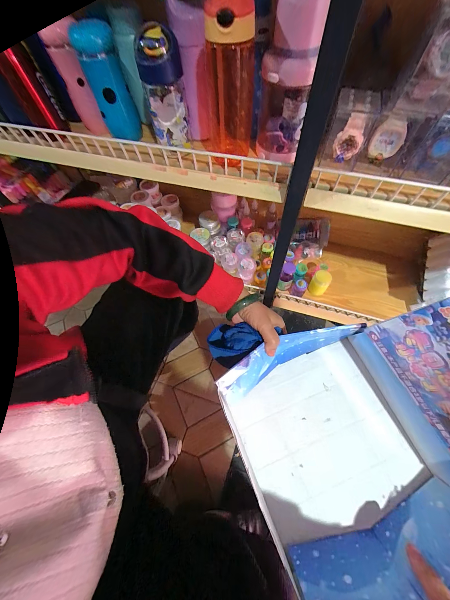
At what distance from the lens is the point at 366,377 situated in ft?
1.304

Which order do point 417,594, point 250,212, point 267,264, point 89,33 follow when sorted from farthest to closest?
point 250,212, point 267,264, point 89,33, point 417,594

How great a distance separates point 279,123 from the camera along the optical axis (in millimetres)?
376

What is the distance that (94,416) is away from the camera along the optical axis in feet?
0.770

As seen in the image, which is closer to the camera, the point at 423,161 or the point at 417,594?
the point at 417,594

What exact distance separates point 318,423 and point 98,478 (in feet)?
1.073

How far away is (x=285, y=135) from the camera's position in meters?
0.388

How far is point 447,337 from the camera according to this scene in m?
0.232

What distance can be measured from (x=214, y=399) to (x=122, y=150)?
68.0cm

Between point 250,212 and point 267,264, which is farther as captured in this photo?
point 250,212

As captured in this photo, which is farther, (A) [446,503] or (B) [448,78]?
(A) [446,503]

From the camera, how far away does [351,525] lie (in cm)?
33.0

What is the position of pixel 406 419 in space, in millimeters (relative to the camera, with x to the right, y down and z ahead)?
(307, 202, 377)

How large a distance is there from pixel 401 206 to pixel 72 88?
2.166ft

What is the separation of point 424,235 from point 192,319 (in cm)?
79.7

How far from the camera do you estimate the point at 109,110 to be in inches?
17.79

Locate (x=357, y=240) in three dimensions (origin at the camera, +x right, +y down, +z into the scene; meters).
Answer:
(0.494, -0.221, 0.832)

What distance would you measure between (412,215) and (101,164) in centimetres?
59.6

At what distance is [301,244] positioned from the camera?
76.0cm

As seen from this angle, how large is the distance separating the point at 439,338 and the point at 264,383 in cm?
25.6

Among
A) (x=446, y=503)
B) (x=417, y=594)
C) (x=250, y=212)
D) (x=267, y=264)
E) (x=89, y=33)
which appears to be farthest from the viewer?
(x=250, y=212)

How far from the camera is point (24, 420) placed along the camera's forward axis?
0.573ft

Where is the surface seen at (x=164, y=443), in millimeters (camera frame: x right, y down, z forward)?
(-158, 374, 582)
